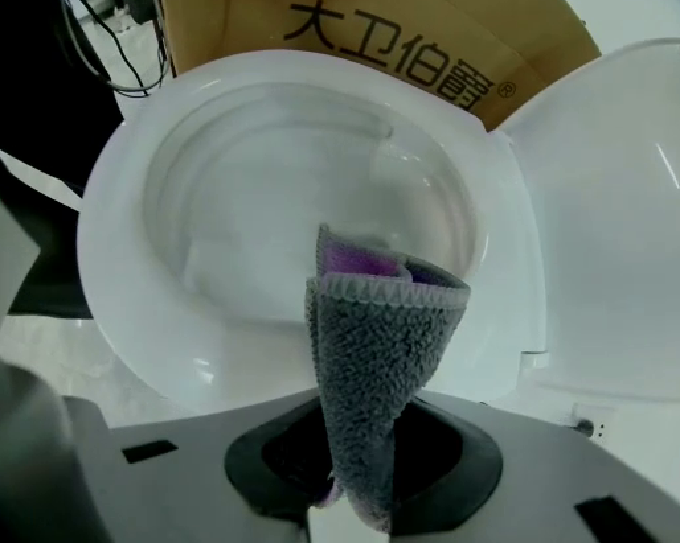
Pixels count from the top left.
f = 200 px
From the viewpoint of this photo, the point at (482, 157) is 0.203 m away.
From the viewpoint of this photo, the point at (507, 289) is 0.179 m away.
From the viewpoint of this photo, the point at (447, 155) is 0.214 m away.
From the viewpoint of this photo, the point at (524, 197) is 0.177 m away.
